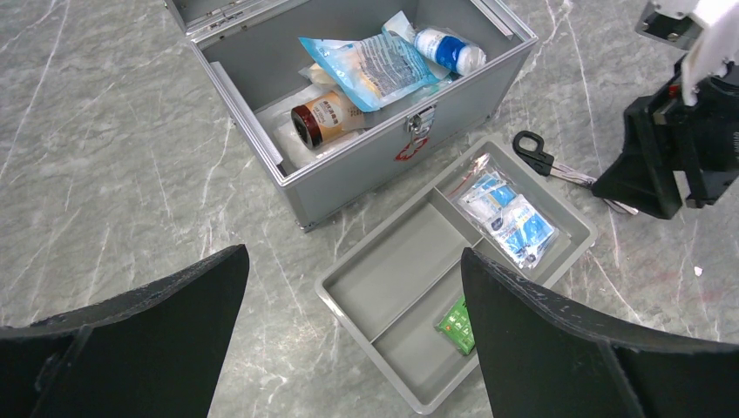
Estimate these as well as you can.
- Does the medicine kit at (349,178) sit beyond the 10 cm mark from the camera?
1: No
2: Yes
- 2
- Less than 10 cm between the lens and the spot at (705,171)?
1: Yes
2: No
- 2
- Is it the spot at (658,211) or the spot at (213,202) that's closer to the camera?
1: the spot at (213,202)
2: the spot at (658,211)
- 2
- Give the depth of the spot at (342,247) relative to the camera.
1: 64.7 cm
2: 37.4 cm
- 2
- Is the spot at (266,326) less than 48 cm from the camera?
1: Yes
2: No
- 1
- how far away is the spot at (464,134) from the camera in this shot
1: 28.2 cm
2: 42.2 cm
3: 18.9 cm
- 2
